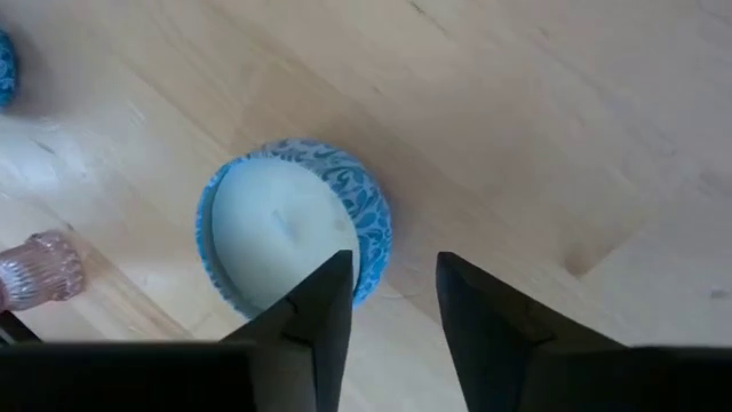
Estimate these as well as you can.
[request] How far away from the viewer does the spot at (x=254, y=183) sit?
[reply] 12.4 centimetres
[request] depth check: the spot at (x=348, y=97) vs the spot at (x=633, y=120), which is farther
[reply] The spot at (x=348, y=97)
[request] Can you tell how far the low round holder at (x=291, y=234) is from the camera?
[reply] 12.8 centimetres
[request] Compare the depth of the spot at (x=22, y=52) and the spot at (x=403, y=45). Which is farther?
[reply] The spot at (x=22, y=52)
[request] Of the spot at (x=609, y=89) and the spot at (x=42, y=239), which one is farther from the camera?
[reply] The spot at (x=42, y=239)
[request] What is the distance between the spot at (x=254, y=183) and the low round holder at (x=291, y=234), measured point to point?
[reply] 2.1 centimetres
